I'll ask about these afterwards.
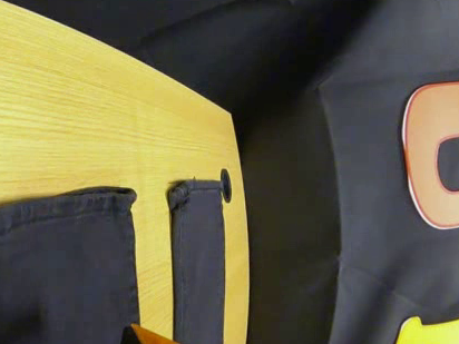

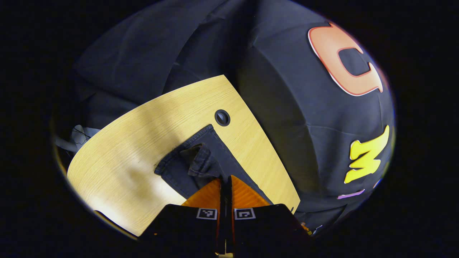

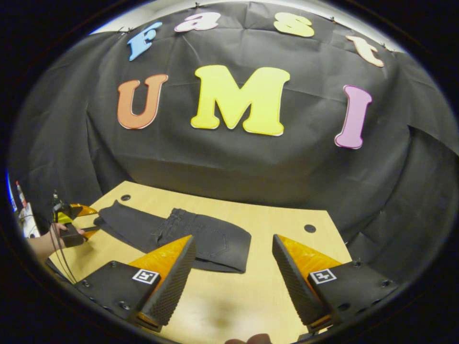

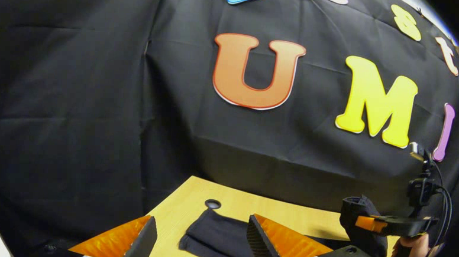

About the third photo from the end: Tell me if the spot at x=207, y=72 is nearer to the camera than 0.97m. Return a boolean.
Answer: True
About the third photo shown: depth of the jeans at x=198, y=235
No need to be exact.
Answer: I'd say 0.42m.
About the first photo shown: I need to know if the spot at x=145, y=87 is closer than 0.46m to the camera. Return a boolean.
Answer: True
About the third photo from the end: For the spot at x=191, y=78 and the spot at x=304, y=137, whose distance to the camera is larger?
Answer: The spot at x=191, y=78, by depth.
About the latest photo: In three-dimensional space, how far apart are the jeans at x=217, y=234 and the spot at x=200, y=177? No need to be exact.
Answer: My estimate is 0.37m.
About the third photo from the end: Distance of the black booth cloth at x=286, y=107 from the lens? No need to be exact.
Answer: 0.32m, roughly.
